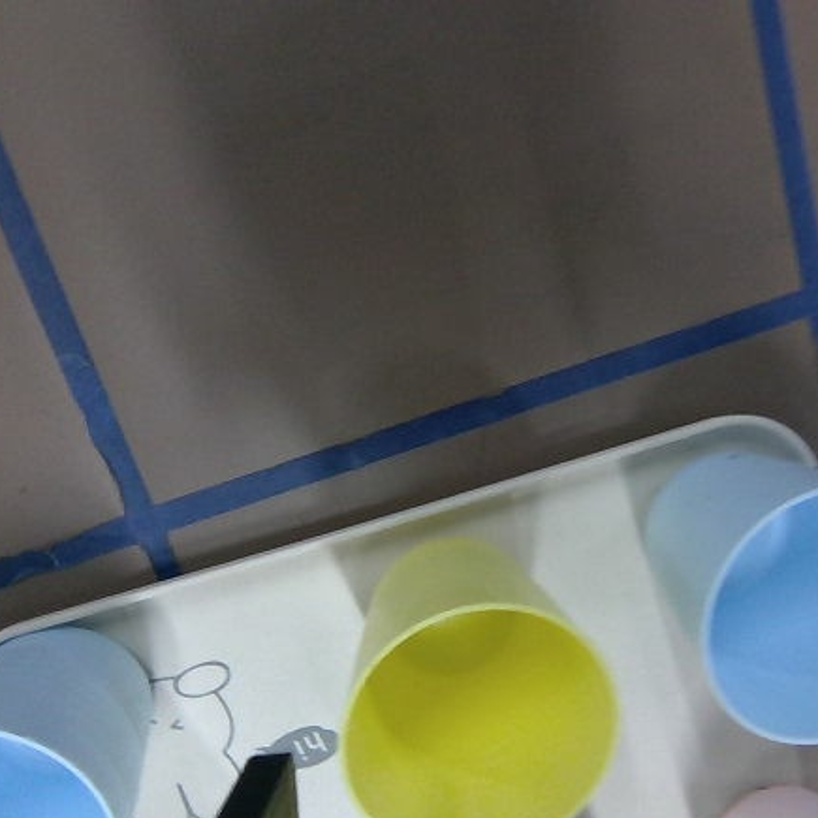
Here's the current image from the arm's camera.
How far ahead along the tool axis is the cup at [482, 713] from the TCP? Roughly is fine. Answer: Approx. 12 cm
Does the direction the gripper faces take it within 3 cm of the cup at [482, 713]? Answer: Nope
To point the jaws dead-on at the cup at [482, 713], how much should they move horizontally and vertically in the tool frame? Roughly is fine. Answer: Left: 2 cm, then down: 4 cm
